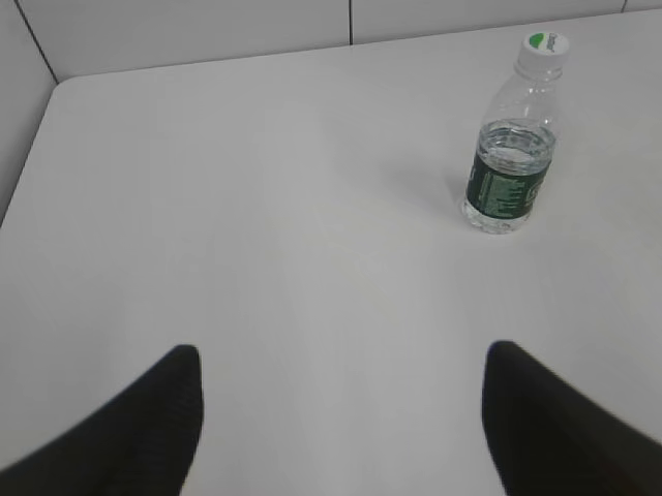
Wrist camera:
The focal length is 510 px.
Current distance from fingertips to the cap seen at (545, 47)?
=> Looks like 32.4 centimetres.
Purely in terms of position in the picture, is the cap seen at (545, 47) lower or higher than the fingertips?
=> In the picture, the cap seen at (545, 47) appears higher than the fingertips.
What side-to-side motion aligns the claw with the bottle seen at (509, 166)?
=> 13.5 centimetres right, roughly.
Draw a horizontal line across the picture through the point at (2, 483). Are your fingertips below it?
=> No.
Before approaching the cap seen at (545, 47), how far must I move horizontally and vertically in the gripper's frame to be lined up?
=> It's 14.5 centimetres right and 6.7 centimetres up.
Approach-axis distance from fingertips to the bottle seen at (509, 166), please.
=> Approximately 29.3 centimetres.
